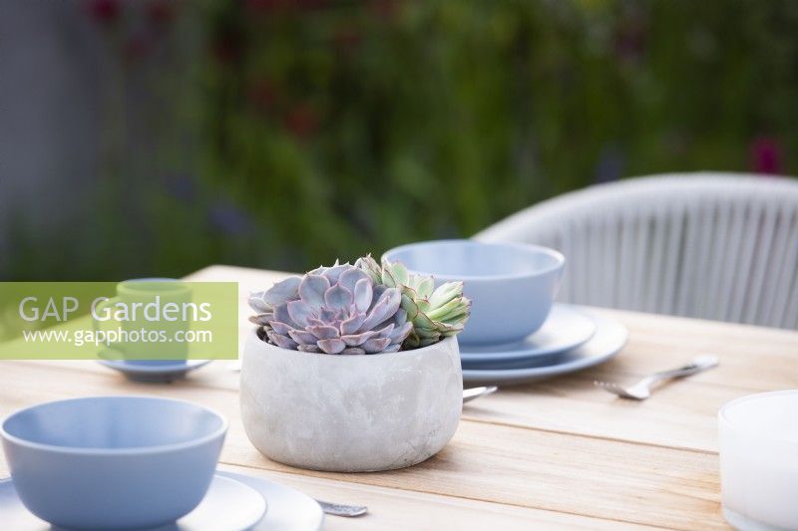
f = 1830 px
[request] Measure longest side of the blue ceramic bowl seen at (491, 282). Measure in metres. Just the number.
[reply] 0.15
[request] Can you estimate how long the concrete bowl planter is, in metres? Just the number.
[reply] 0.16
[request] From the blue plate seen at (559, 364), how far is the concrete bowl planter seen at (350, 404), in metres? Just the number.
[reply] 0.32
